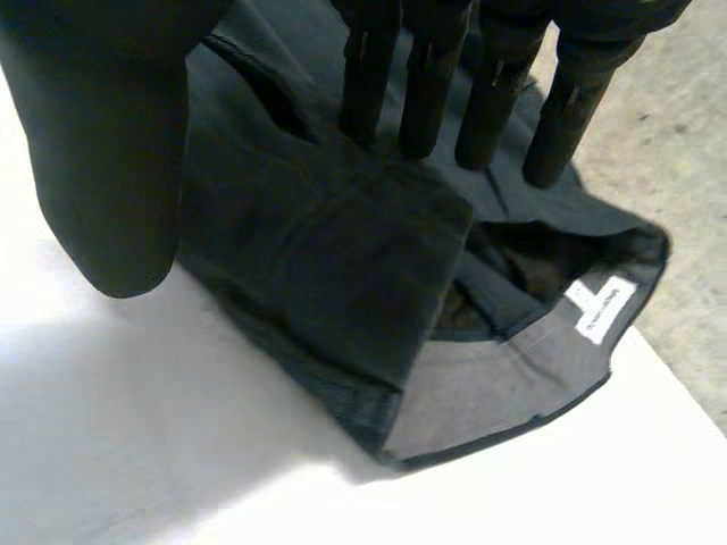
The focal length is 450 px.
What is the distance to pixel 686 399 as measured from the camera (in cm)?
44.1

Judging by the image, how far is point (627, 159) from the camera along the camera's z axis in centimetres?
51.3

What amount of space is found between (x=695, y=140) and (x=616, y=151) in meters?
0.075

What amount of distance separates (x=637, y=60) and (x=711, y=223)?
0.200 metres

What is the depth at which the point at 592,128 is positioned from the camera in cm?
53.4

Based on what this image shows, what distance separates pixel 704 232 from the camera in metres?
0.470

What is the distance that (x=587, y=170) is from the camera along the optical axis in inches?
21.26

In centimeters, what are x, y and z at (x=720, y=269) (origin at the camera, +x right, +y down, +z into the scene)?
(37.7, 0.1, 46.3)

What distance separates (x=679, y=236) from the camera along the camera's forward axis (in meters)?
0.484

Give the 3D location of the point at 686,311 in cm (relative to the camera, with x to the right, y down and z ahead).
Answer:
(35.6, 4.7, 48.2)

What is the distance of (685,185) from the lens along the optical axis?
1.574 feet

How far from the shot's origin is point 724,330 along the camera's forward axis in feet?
1.517

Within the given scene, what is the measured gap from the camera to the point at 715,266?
46.6 centimetres

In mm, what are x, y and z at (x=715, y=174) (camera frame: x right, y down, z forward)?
(372, -99, 464)
